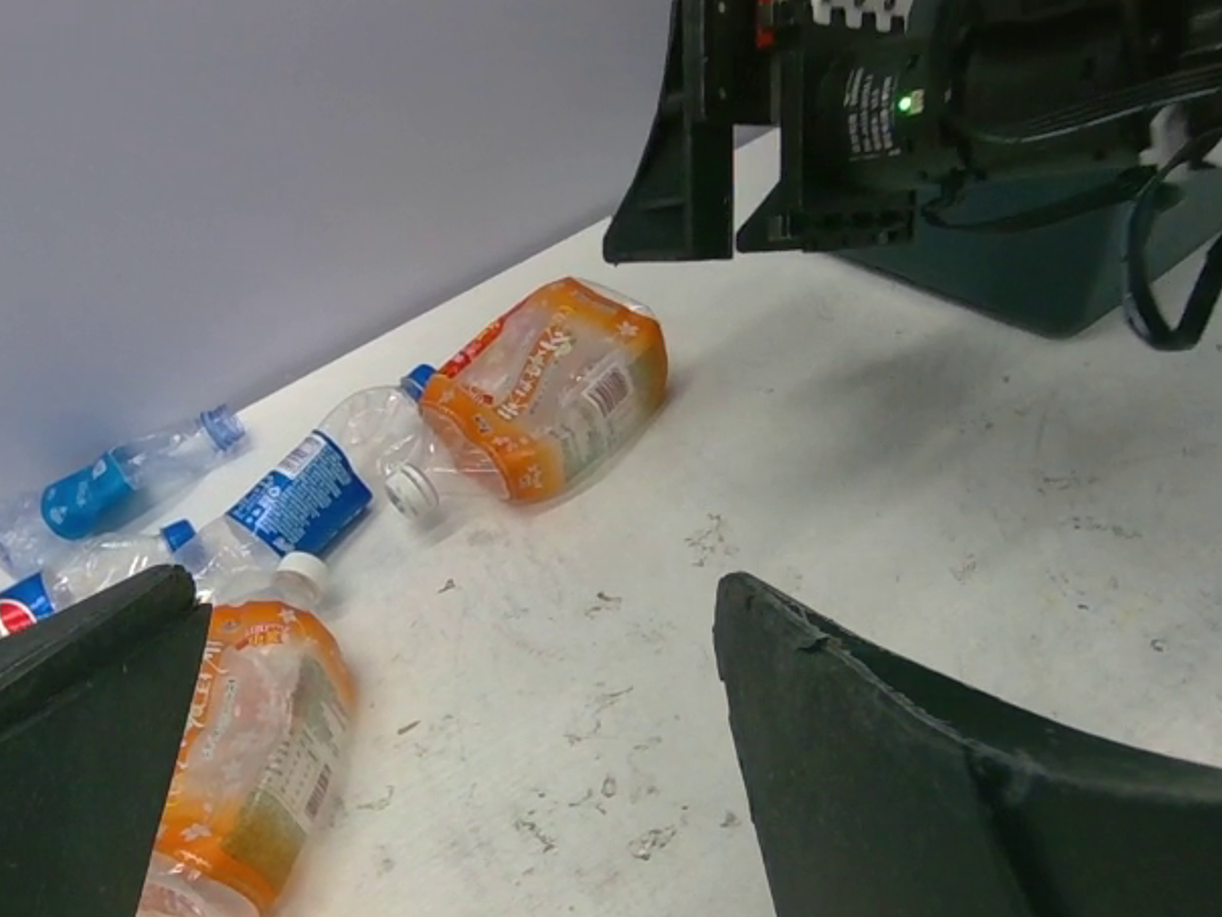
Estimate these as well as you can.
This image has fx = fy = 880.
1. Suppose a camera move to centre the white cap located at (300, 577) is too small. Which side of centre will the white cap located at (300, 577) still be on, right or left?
left
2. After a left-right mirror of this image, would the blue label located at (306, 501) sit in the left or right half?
right
